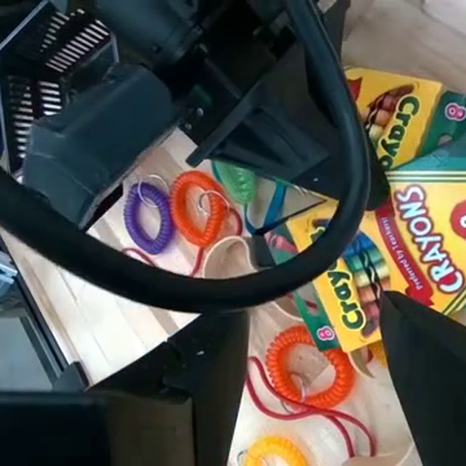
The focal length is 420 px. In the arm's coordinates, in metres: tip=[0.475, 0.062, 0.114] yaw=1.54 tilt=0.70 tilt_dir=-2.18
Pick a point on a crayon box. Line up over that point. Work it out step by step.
Crayon box: at (444, 247)
Going straight down, the gripper lands at: (428, 275)
Error right in the image ≈ 0.007 m
Error up in the image ≈ 0.013 m
Image right, in the arm's axes = (cos(yaw), sin(yaw)) = (cos(1.54), sin(1.54)) = (0.031, 1.000)
Image up, in the arm's axes = (-sin(yaw), cos(yaw)) = (-1.000, 0.031)
Move = error right · image right + error up · image up = 0.007 · (0.031, 1.000) + 0.013 · (-1.000, 0.031) = (-0.013, 0.007) m
Goal = tip + move = (0.475, 0.062) + (-0.013, 0.007) = (0.462, 0.069) m
Length of the move = √((-0.013)² + 0.007²) = 0.015 m
Lined up to begin with (within 0.02 m)? 0.015 < 0.02, so yes
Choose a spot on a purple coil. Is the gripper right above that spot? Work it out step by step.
Purple coil: at (153, 245)
Going straight down, the gripper lands at: (428, 275)
Error right in the image ≈ -0.202 m
Error up in the image ≈ 0.011 m
Image right, in the arm's axes = (cos(yaw), sin(yaw)) = (cos(1.54), sin(1.54)) = (0.031, 1.000)
Image up, in the arm's axes = (-sin(yaw), cos(yaw)) = (-1.000, 0.031)
Move = error right · image right + error up · image up = -0.202 · (0.031, 1.000) + 0.011 · (-1.000, 0.031) = (-0.017, -0.202) m
Goal = tip + move = (0.475, 0.062) + (-0.017, -0.202) = (0.458, -0.140) m
Length of the move = √((-0.017)² + (-0.202)²) = 0.203 m
Lined up (within 0.02 m)? 0.203 ≥ 0.02, so no
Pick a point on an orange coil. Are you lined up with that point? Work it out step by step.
Orange coil: at (294, 337)
Going straight down, the gripper lands at: (428, 275)
Error right in the image ≈ -0.082 m
Error up in the image ≈ -0.042 m
Image right, in the arm's axes = (cos(yaw), sin(yaw)) = (cos(1.54), sin(1.54)) = (0.031, 1.000)
Image up, in the arm's axes = (-sin(yaw), cos(yaw)) = (-1.000, 0.031)
Move = error right · image right + error up · image up = -0.082 · (0.031, 1.000) + (-0.042) · (-1.000, 0.031) = (0.039, -0.083) m
Goal = tip + move = (0.475, 0.062) + (0.039, -0.083) = (0.514, -0.021) m
Length of the move = √(0.039² + (-0.083)²) = 0.092 m
Lined up (within 0.02 m)? 0.092 ≥ 0.02, so no
